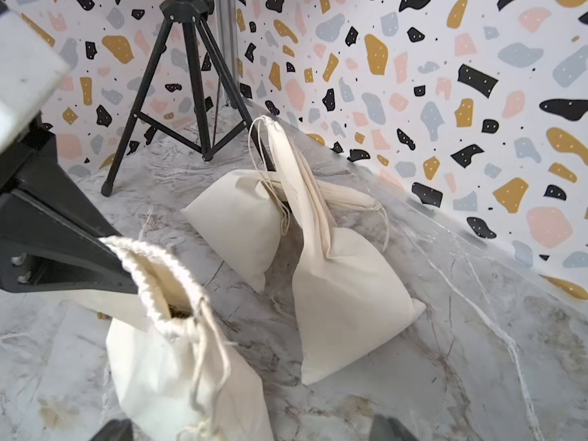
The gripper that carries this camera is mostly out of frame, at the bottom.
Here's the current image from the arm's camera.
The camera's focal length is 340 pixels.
From the end effector fingertips to the bag at x=357, y=307 it is 31 cm.
The remaining forward travel before the fingers are even with the pale drawstring at x=197, y=330 is 6 cm.
With respect to the fingers, the pale drawstring at x=197, y=330 is located on the left.
